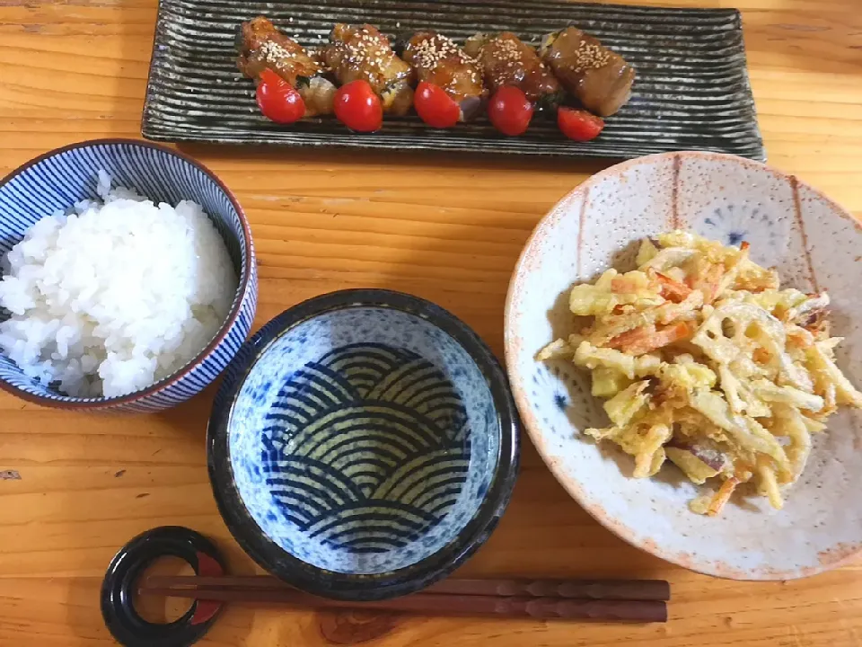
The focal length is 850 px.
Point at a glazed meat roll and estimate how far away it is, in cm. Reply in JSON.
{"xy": [514, 66], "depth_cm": 43.7}
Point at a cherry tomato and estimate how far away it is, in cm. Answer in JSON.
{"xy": [278, 99], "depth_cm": 41.3}
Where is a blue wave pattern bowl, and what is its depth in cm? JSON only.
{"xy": [364, 444], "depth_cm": 35.3}
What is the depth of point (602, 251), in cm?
36.5
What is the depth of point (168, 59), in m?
0.432
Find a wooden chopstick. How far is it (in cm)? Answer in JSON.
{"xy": [453, 586], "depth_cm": 33.3}
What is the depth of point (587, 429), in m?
0.330
